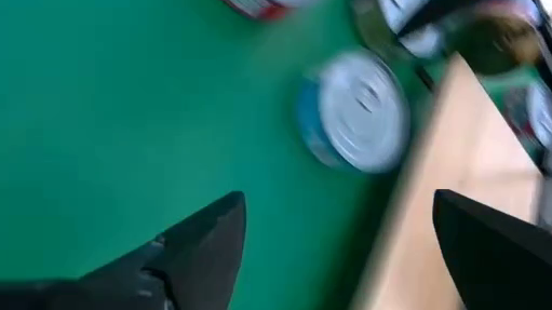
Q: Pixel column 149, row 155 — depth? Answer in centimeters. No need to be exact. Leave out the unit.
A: 20
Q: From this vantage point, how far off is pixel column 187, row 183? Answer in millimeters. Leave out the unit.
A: 208
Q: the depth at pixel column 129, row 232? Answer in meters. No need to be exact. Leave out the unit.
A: 0.19
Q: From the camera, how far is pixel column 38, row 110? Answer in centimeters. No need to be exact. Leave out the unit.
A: 17
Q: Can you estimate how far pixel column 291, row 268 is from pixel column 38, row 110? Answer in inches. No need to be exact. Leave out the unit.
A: 7
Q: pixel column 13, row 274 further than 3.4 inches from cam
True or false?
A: true
